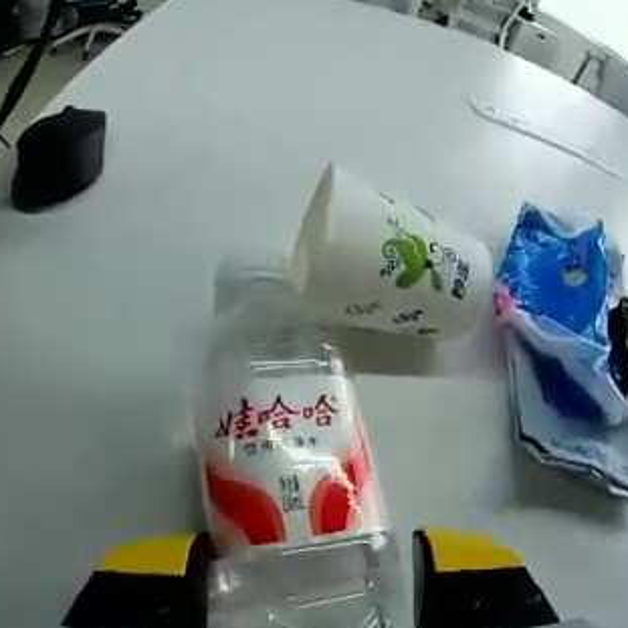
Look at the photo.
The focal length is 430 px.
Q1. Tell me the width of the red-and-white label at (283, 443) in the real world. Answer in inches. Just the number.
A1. 1.8

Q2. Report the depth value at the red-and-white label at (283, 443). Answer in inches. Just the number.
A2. 4.3

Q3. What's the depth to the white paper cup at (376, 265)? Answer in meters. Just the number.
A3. 0.160

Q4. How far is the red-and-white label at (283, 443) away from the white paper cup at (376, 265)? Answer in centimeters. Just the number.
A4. 8.2

